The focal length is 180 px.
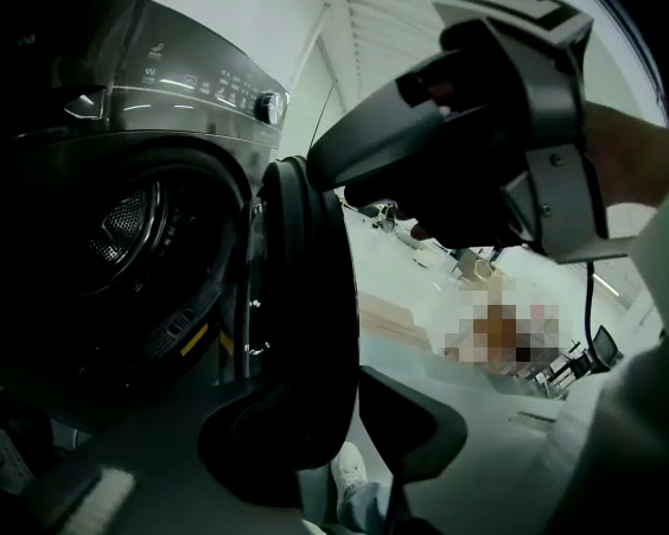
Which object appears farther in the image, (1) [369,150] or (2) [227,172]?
(2) [227,172]

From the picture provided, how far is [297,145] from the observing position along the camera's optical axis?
7.950 feet

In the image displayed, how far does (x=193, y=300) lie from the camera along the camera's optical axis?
0.38m

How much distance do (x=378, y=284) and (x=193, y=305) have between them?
193.4cm

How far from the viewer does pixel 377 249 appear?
321.5 cm

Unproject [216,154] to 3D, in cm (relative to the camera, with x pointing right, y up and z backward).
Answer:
(-17.3, 17.0, -21.5)

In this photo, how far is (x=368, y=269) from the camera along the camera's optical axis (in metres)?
2.35

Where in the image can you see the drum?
(133,234)

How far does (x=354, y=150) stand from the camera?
0.247ft

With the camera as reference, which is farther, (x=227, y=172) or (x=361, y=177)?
(x=227, y=172)

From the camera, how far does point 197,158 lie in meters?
0.18

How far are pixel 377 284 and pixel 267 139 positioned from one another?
1.94 meters

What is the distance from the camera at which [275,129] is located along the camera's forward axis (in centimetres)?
33.5

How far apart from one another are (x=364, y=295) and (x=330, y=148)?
1.67 meters

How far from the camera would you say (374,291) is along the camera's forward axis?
1.90 metres

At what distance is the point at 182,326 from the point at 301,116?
285.1 centimetres

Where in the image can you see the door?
(305, 274)

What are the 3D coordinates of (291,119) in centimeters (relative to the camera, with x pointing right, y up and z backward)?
(-52.8, 185.0, -186.0)

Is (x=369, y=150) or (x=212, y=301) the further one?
(x=212, y=301)
